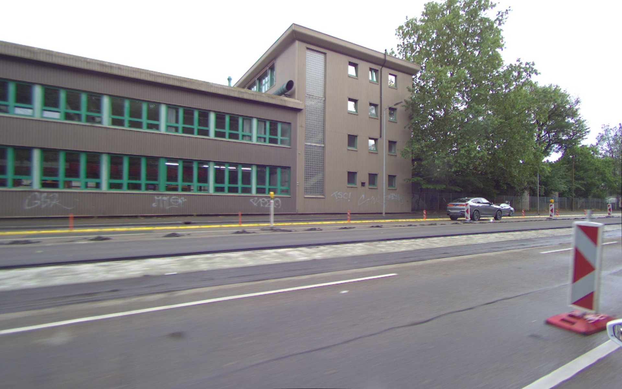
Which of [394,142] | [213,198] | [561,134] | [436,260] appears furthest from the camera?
[561,134]

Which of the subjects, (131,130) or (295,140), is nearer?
(131,130)

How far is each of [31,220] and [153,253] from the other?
16.4 meters

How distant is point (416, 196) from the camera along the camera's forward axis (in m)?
43.4

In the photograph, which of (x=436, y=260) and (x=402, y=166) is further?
(x=402, y=166)

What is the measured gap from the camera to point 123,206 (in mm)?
22507

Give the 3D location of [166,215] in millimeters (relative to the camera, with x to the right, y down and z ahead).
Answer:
(-10999, 1333, 23920)

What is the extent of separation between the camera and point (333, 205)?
31.7 m

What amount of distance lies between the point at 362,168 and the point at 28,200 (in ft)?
88.5

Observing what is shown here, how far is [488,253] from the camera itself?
916 cm

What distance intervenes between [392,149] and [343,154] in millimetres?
7113

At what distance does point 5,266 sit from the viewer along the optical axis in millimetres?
6469

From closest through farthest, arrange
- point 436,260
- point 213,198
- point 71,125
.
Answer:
1. point 436,260
2. point 71,125
3. point 213,198

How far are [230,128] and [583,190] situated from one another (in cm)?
6819

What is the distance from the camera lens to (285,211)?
2905 centimetres

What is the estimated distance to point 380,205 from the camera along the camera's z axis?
34.9m

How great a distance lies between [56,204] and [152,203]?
5.54 m

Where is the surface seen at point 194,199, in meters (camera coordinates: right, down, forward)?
(-9.29, 0.18, 24.98)

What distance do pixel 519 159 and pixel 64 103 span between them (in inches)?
1959

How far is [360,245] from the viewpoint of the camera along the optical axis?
10107 millimetres

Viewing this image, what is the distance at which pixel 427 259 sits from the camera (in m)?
8.04

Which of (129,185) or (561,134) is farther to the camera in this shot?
(561,134)

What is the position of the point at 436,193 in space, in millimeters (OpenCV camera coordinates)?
(15468, -431, 40059)
